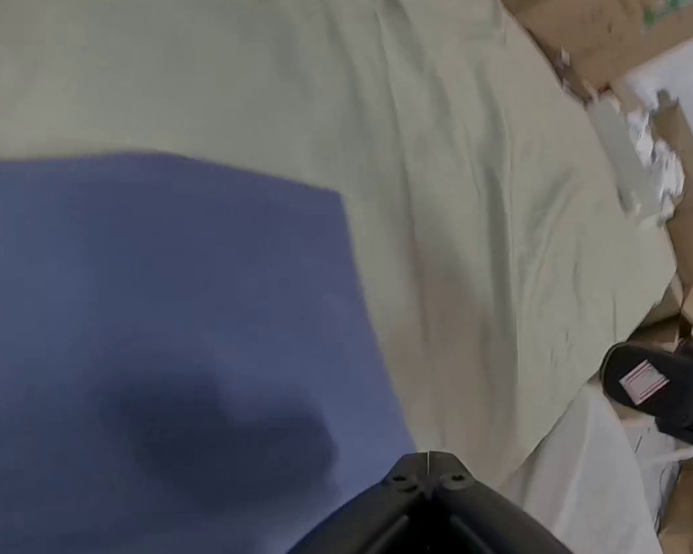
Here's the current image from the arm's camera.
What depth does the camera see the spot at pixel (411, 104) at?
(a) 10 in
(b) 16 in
a
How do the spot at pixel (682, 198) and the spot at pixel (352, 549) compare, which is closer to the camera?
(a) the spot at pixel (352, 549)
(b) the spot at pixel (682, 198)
a
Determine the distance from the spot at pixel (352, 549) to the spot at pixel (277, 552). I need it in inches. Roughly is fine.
3 in
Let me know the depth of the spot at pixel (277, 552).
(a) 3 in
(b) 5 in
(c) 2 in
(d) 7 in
b
